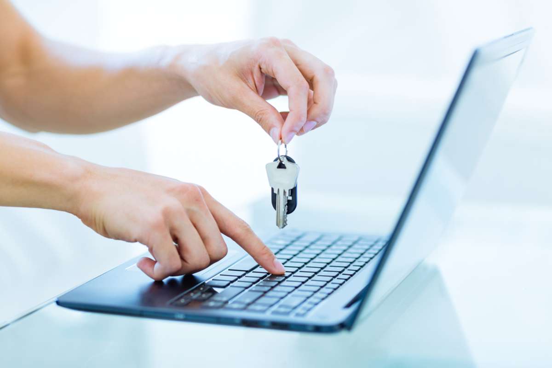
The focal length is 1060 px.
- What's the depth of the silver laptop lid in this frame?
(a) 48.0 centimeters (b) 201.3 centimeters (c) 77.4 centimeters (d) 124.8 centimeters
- c
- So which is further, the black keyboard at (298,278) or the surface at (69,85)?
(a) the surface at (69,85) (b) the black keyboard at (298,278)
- a
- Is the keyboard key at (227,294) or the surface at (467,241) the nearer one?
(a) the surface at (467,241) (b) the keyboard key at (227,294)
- b
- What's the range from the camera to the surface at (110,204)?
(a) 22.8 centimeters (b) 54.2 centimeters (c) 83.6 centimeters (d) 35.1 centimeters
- c
